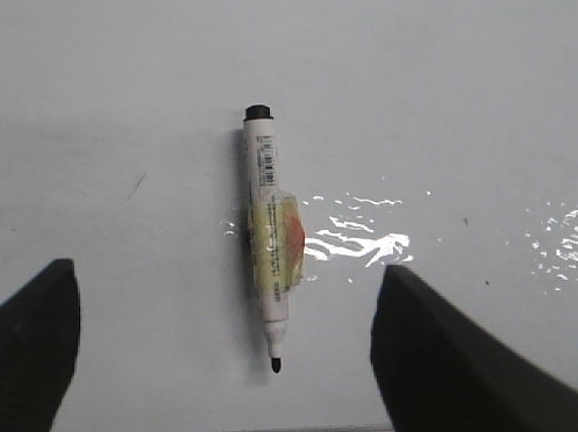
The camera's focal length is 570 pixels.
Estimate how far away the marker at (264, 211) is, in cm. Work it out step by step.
Actual size ≈ 13.2 cm
Opposite edges: (256, 106), (278, 372)
Size in the image = √((278 - 256)² + (372 - 106)²) = 267 px
Distance = focal length × actual size / size in the image = 570 × 13.2 / 267 = 28.2 cm
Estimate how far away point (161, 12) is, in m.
0.316
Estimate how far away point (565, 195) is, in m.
0.320
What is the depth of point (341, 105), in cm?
31.8
